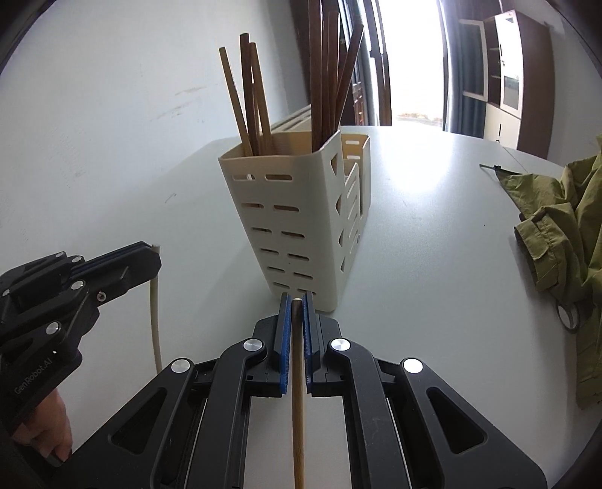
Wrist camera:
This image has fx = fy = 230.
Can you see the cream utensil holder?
Yep.
